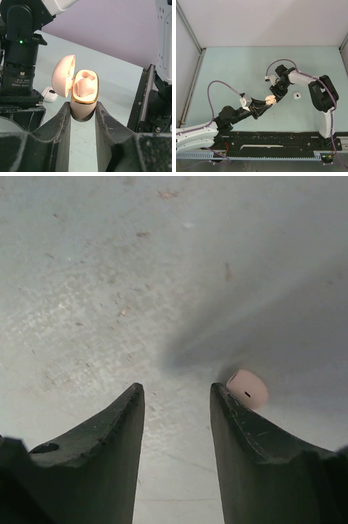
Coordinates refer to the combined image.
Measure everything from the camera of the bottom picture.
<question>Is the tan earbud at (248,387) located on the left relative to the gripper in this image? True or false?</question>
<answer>False.</answer>
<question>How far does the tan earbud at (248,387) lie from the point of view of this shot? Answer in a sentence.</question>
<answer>In camera coordinates, the tan earbud at (248,387) has a depth of 14.1 centimeters.</answer>
